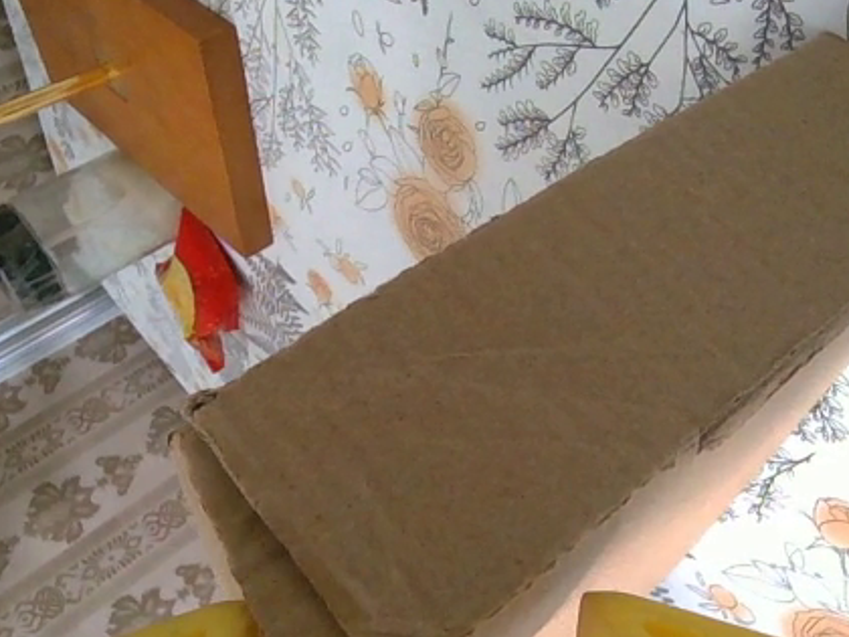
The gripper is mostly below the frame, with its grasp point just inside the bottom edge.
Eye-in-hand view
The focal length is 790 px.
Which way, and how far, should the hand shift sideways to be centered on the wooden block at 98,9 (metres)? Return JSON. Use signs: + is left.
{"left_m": 0.149}
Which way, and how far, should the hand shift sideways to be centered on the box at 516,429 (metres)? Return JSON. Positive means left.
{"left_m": -0.010}
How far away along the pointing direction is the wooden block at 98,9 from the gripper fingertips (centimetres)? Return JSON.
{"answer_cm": 33.1}
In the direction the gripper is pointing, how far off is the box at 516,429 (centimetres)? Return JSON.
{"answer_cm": 0.9}
